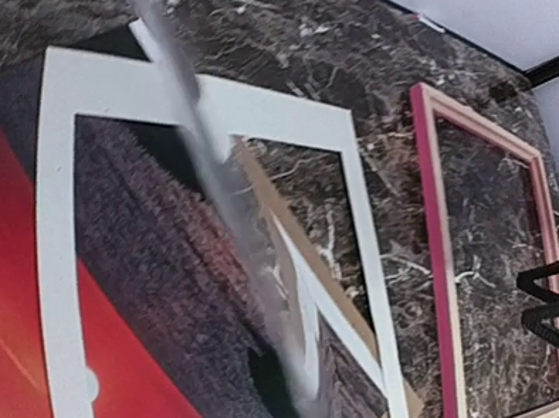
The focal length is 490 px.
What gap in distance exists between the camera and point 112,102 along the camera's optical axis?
0.338 metres

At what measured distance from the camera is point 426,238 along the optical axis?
1.682 ft

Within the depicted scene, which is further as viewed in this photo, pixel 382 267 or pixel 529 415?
pixel 529 415

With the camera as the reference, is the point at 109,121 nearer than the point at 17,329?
No

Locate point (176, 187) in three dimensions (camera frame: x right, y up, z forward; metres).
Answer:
(-0.075, 0.015, 0.352)

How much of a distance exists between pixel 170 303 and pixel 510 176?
0.568 metres

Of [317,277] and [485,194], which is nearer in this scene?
[317,277]

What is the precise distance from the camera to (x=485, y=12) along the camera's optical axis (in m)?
0.688

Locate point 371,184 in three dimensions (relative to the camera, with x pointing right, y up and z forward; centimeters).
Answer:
(9.2, 2.4, 48.3)

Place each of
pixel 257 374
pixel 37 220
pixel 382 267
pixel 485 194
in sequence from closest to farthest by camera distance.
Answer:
1. pixel 37 220
2. pixel 257 374
3. pixel 382 267
4. pixel 485 194

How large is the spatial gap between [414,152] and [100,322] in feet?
1.302

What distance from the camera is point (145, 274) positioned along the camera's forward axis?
1.047 feet

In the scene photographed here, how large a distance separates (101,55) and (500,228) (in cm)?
53.6

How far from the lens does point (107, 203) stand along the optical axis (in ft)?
1.039

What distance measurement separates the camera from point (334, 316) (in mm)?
403

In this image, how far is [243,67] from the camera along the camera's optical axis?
426 millimetres

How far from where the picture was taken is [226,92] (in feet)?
1.325

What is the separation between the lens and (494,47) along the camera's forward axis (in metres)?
0.802

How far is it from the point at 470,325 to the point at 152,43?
0.444 m

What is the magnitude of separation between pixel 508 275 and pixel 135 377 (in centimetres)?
50.7

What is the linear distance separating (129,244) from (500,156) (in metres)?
0.575

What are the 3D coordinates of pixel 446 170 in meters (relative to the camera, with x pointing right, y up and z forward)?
(0.205, 0.047, 0.575)

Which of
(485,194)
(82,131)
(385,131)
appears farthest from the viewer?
(485,194)
